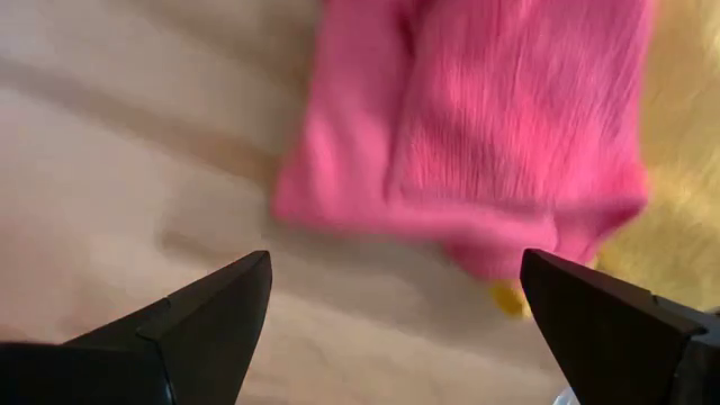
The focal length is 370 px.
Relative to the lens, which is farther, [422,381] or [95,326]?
[422,381]

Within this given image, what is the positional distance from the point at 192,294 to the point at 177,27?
118mm

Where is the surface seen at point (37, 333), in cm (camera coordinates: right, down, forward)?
(-14.4, 5.6, 15.7)

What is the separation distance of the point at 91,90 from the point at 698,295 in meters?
0.306

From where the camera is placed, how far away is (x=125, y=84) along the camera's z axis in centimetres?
14.3

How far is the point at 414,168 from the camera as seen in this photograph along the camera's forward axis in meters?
0.155

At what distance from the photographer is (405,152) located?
0.154 metres

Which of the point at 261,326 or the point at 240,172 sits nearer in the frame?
the point at 261,326

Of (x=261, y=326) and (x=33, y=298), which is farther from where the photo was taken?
(x=33, y=298)

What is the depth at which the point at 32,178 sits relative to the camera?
143mm

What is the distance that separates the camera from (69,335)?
0.160 m

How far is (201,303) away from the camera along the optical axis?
7.1 cm

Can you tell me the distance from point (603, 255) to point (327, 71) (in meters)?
0.170

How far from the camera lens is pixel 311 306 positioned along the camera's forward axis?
182 mm

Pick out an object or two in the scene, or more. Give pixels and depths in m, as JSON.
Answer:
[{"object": "pink towel", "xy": [495, 125], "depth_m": 0.152}]

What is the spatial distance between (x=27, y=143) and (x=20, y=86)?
0.021m

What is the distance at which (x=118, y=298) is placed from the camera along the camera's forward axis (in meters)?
0.161

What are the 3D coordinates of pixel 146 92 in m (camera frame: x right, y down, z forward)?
(-0.088, -0.045, 0.145)
